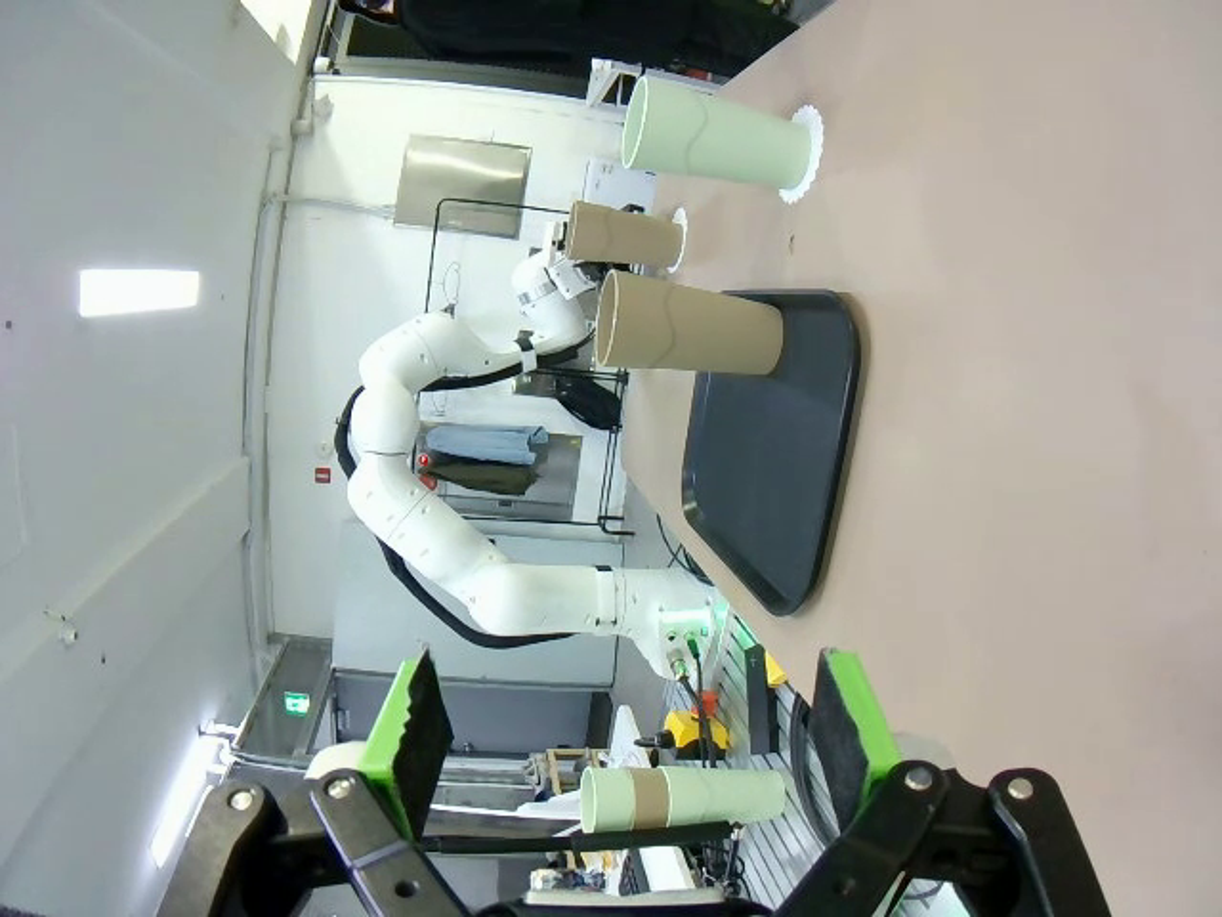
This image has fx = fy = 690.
Prompt: How about the tan cup seen at <655, 323>, does it exceed 5.6 in across?
Response: No

Prompt: depth of the tan cup seen at <655, 323>
[inches]
Response: I'd estimate 22.2 in.

Prompt: Estimate the physical length of the tan cup seen at <655, 323> from the picture. [inches]
Response: 6.6 in.

